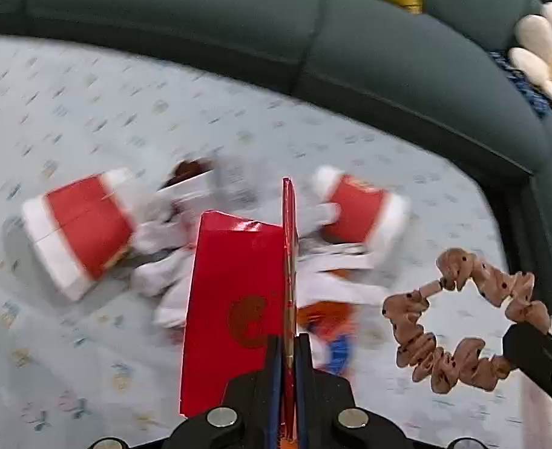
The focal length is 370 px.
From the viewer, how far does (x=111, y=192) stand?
0.251 m

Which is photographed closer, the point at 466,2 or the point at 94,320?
the point at 94,320

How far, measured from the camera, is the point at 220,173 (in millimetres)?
242

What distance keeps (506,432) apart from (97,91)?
1.819 feet

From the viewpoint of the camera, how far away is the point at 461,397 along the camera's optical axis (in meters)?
0.282

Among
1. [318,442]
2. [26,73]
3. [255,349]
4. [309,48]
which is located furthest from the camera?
[309,48]

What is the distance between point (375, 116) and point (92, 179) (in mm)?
701

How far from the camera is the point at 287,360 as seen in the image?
0.356 feet

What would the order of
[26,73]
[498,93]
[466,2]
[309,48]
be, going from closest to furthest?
[26,73]
[309,48]
[498,93]
[466,2]

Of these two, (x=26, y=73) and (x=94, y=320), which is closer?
(x=94, y=320)

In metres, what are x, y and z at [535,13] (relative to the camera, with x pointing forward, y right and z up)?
(0.994, 0.975, 0.829)

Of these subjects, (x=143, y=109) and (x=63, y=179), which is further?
(x=143, y=109)

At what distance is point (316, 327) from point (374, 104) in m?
0.646

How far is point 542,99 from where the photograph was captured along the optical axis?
36.81 inches

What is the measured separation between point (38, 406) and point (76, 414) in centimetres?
2.8

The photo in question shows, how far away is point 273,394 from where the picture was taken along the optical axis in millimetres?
88

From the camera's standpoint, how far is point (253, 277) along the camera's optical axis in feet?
0.488

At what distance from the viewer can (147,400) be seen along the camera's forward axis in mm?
219

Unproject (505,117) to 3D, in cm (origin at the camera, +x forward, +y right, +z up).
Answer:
(79.4, 58.1, 28.3)

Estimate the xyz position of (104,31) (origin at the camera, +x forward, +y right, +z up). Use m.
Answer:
(0.691, -0.384, 0.435)

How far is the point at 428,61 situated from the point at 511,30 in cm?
64.3

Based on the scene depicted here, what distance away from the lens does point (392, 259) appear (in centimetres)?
34.6

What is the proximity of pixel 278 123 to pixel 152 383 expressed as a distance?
299 mm
